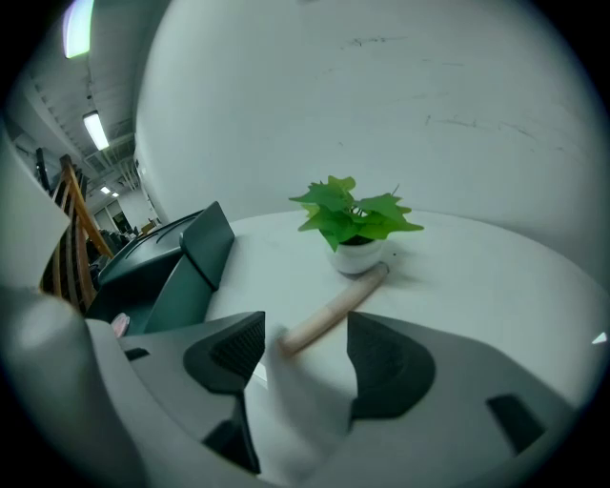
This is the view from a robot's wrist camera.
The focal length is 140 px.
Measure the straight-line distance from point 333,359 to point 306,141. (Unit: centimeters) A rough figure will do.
34 centimeters.
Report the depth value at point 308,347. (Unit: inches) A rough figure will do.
4 inches.
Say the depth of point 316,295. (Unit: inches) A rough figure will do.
5 inches.
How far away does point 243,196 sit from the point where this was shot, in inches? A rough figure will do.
19 inches.
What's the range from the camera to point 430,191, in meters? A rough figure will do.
0.20 meters.
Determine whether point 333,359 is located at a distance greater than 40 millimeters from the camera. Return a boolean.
True
